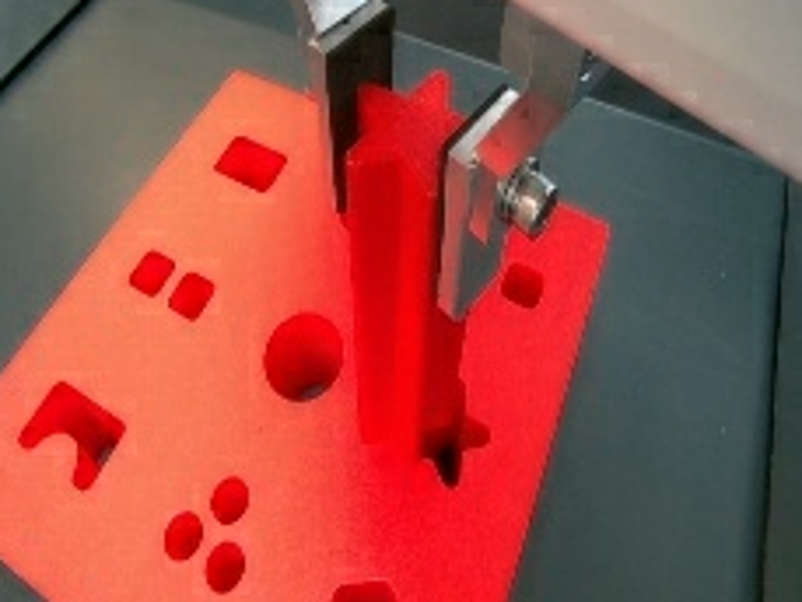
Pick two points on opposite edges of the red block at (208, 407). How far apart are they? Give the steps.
True span ≈ 22.5 cm
Endpoints: (32, 333), (519, 539)
Span in the image = √((519 − 32)² + (539 − 333)²) = 529 px
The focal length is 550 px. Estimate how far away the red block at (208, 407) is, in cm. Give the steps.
Distance from the camera = focal length × true span ÷ span in the image = 550 × 22.5 ÷ 529 = 23.4 cm
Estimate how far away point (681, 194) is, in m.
0.341
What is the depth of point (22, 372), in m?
0.242
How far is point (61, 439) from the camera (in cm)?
22.8
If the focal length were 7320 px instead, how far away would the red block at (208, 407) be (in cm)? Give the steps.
Distance from the camera = focal length × true span ÷ span in the image = 7320 × 22.5 ÷ 529 = 311.3 cm
